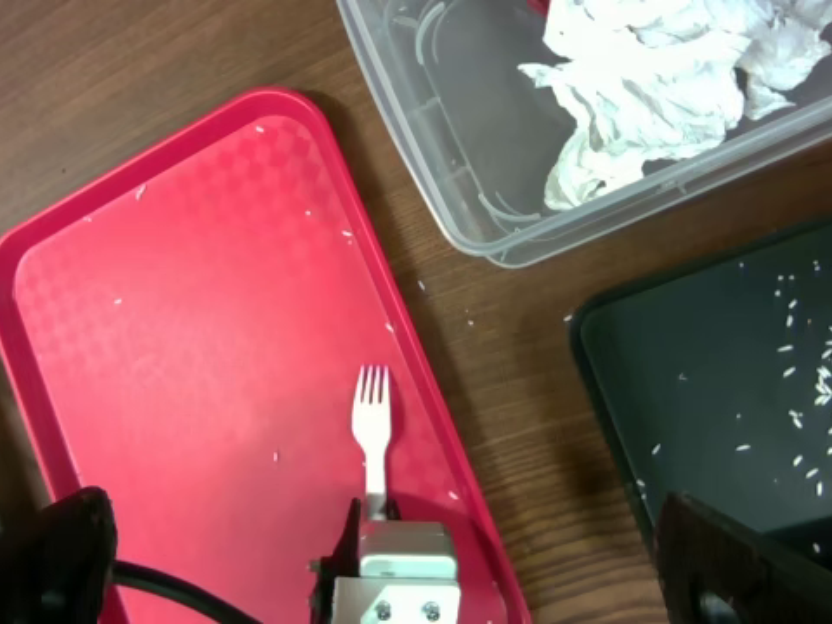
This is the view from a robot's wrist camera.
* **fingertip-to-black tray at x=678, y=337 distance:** 281 mm
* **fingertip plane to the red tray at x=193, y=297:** 289 mm
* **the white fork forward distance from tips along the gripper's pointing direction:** 233 mm
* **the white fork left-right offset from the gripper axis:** Left: 6 mm
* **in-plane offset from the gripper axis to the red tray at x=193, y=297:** Left: 135 mm / down: 84 mm
